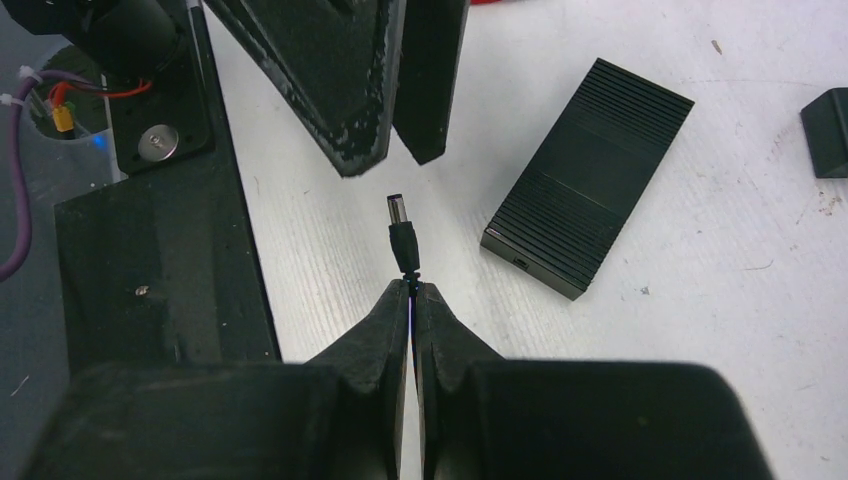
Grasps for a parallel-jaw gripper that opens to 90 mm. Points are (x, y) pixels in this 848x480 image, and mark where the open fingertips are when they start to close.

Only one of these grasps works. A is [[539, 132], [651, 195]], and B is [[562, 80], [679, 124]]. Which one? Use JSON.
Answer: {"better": "A", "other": "off_balance"}

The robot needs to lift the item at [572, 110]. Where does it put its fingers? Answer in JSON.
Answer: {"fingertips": [[522, 148], [646, 215]]}

